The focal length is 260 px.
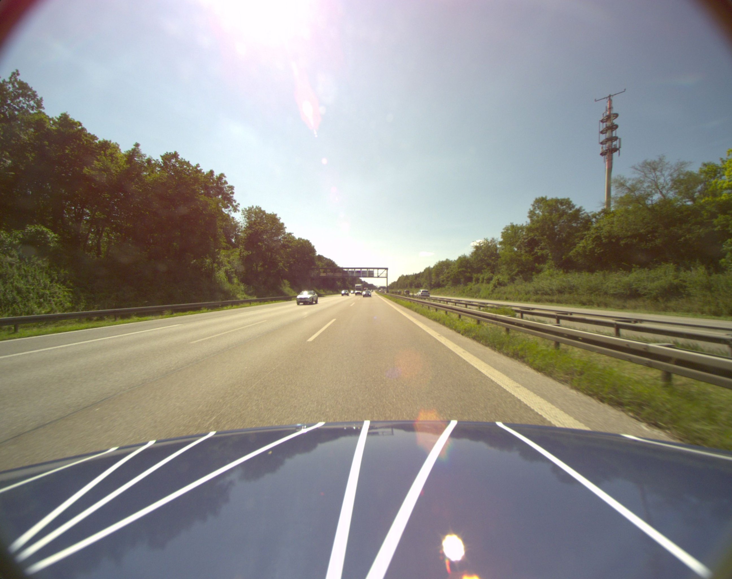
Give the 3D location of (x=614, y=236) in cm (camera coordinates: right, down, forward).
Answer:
(2950, -664, 3069)

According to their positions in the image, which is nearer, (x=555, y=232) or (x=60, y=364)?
(x=60, y=364)

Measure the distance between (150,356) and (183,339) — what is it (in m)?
2.62

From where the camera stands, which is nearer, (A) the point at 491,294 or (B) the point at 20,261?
(B) the point at 20,261

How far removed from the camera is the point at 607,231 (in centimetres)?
3021

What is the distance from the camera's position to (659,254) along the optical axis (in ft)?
91.4

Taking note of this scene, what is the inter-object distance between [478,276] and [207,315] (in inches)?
2737

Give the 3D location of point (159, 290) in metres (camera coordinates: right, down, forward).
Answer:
(-18.35, -0.13, 22.69)

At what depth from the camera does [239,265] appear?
4582cm

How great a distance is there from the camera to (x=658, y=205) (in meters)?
25.7

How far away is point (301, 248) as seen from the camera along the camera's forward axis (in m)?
73.8

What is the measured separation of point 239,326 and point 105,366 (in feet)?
21.3

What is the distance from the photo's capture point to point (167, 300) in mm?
22346

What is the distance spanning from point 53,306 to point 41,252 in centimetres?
535

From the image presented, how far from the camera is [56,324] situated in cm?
1365

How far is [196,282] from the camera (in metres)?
28.9

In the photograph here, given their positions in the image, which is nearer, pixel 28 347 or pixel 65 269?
pixel 28 347

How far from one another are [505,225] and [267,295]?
68.3 meters

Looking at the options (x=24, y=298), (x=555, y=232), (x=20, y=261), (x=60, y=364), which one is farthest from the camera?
(x=555, y=232)

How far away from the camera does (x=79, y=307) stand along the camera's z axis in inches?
605

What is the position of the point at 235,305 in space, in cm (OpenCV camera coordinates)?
(-1583, 152, 3089)

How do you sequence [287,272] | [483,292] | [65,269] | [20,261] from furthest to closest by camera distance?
[287,272] → [483,292] → [65,269] → [20,261]

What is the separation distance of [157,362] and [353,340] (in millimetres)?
5221
